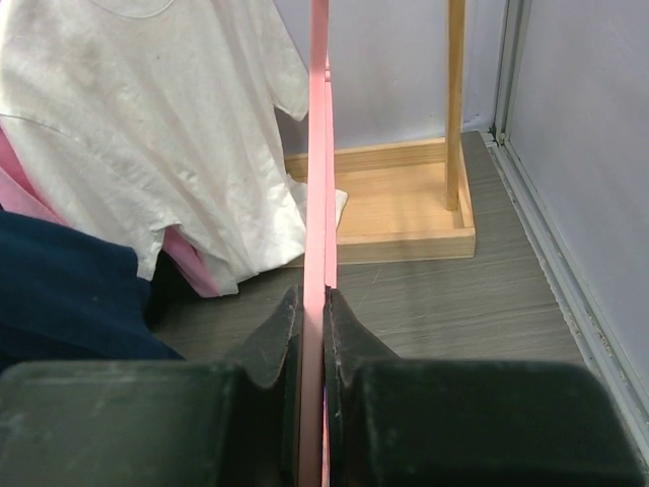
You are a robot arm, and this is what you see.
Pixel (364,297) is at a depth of 0.608 metres.
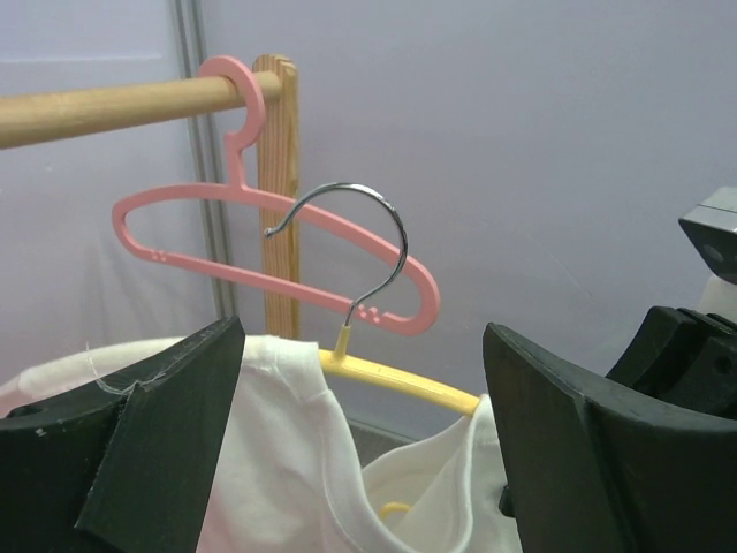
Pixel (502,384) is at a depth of 0.128 metres.
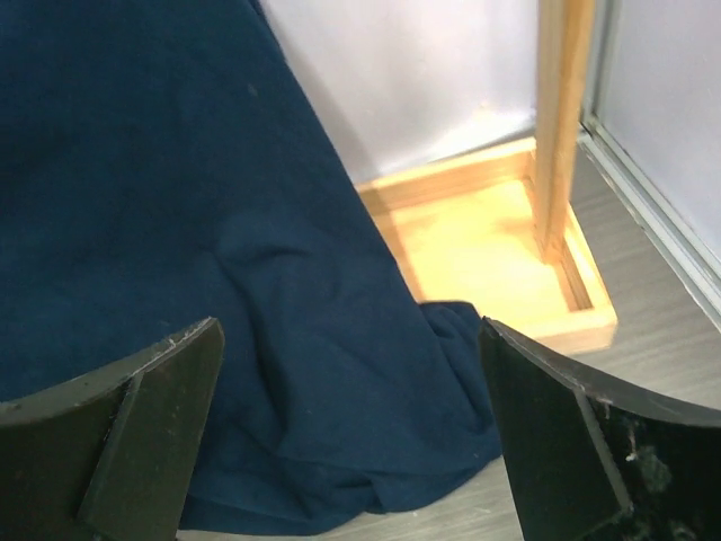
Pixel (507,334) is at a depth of 0.125 metres.
